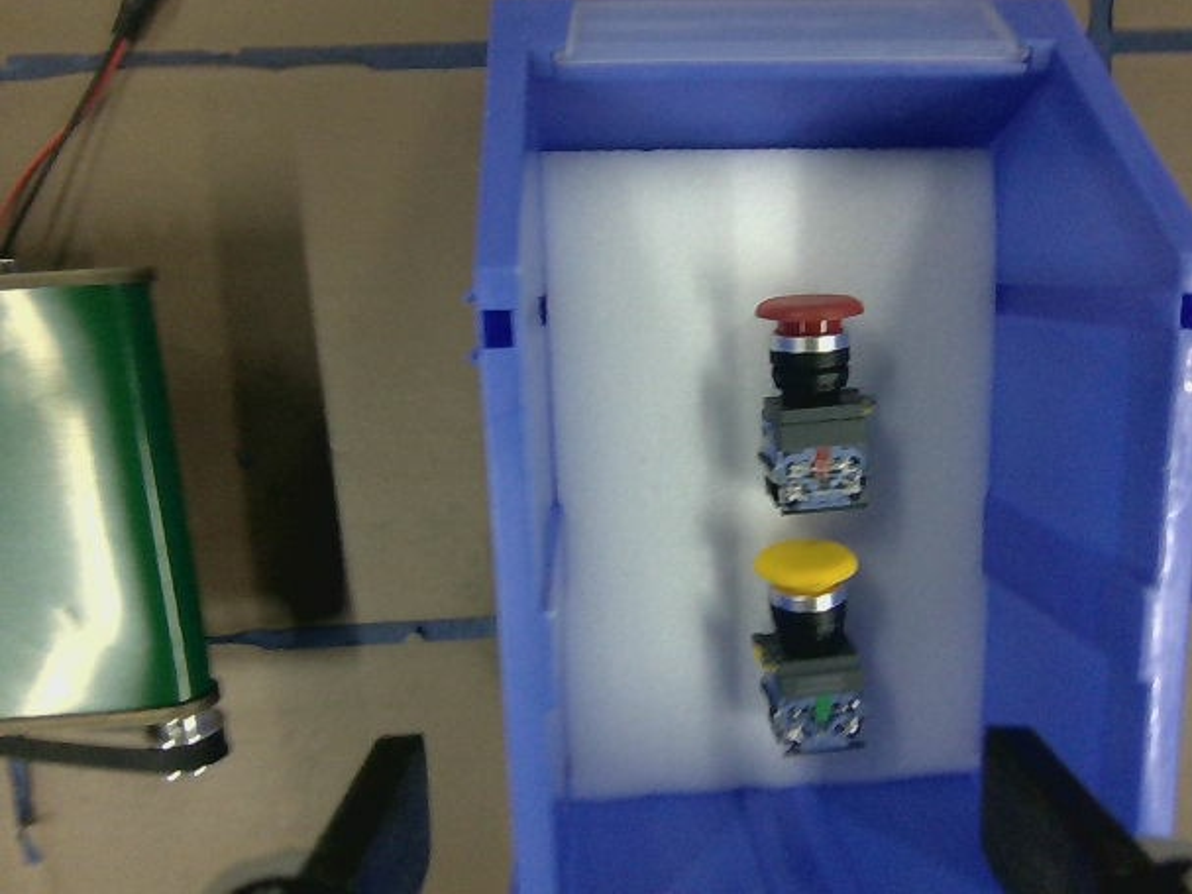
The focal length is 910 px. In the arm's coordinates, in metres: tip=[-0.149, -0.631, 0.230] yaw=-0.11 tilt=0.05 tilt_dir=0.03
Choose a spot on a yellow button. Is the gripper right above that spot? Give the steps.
Yellow button: pixel (806, 568)
Spot straight below the gripper: (639, 516)
Error right in the picture ≈ 0.060 m
Error up in the picture ≈ -0.017 m
Picture right, in the arm's axes = (cos(yaw), sin(yaw)) = (cos(-0.11), sin(-0.11)) = (0.994, -0.110)
Picture up, in the arm's axes = (-sin(yaw), cos(yaw)) = (0.110, 0.994)
Move = error right × picture right + error up × picture up = 0.060 × (0.994, -0.110) + (-0.017) × (0.110, 0.994) = (0.058, -0.023) m
Goal = tip + move = (-0.149, -0.631) + (0.058, -0.023) = (-0.091, -0.654) m
Distance to move = √(0.058² + (-0.023)²) = 0.062 m
Lined up (within 0.02 m)? 0.062 ≥ 0.02, so no
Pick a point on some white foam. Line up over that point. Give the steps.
White foam: pixel (670, 244)
Spot straight below the gripper: (639, 516)
Error right in the picture ≈ 0.014 m
Error up in the picture ≈ 0.104 m
Picture right, in the arm's axes = (cos(yaw), sin(yaw)) = (cos(-0.11), sin(-0.11)) = (0.994, -0.110)
Picture up, in the arm's axes = (-sin(yaw), cos(yaw)) = (0.110, 0.994)
Move = error right × picture right + error up × picture up = 0.014 × (0.994, -0.110) + 0.104 × (0.110, 0.994) = (0.025, 0.102) m
Goal = tip + move = (-0.149, -0.631) + (0.025, 0.102) = (-0.124, -0.529) m
Distance to move = √(0.025² + 0.102²) = 0.105 m
Lined up to begin with (within 0.02 m)? 0.105 ≥ 0.02, so no
